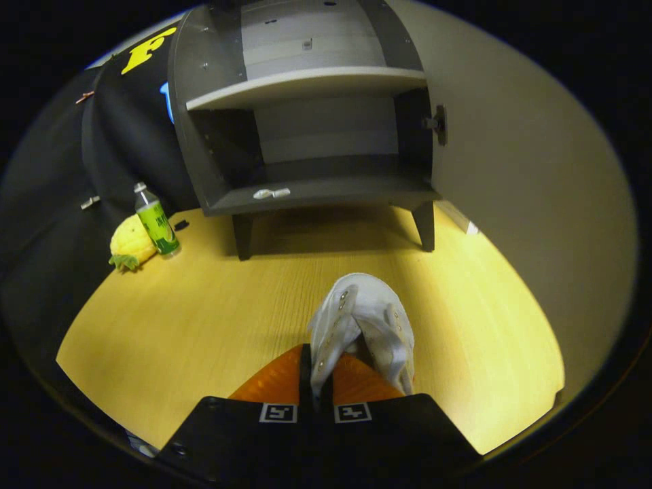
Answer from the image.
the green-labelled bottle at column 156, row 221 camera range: 14.4 inches
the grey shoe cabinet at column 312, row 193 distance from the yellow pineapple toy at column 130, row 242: 17.7 inches
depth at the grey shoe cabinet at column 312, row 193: 11.4 inches
